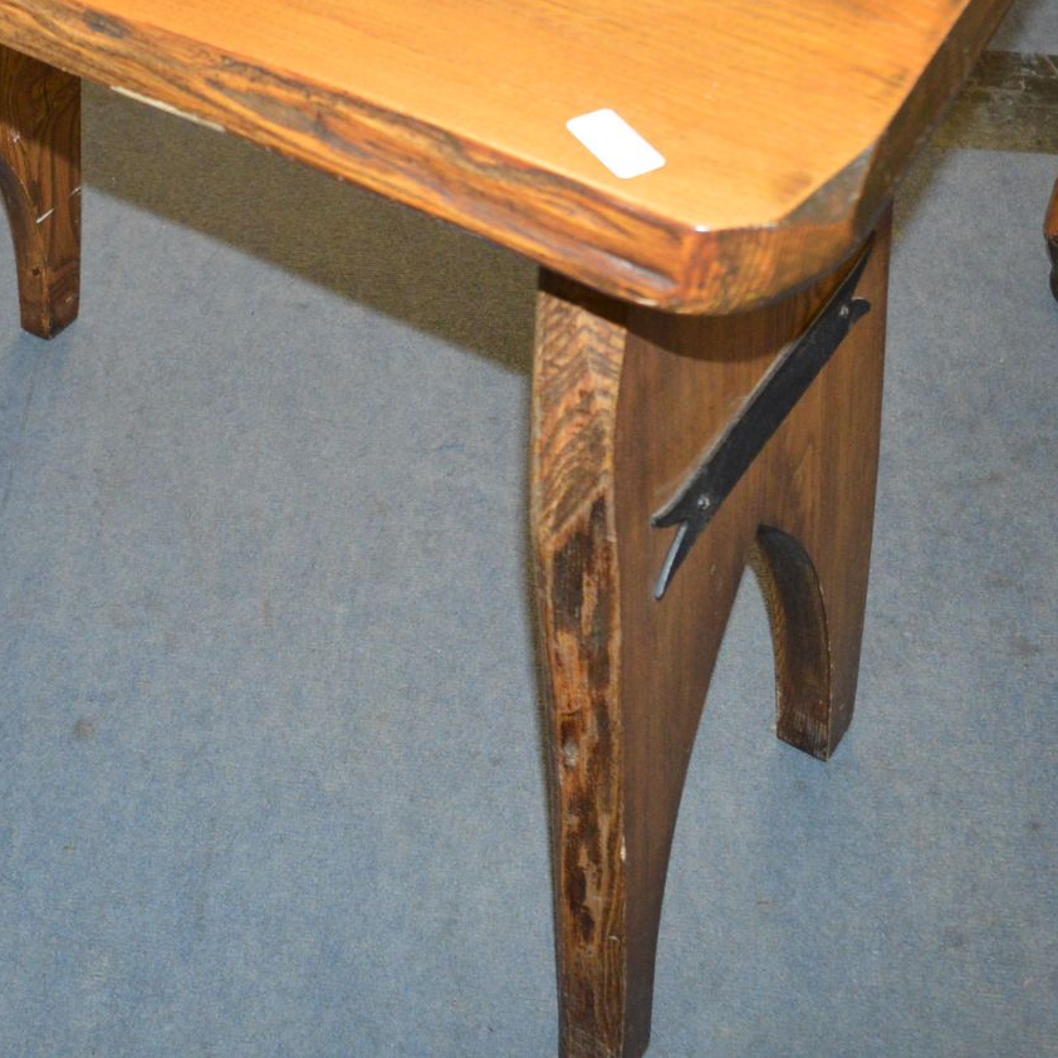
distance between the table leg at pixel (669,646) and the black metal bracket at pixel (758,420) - 11.1 cm
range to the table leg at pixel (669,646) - 111.5 cm
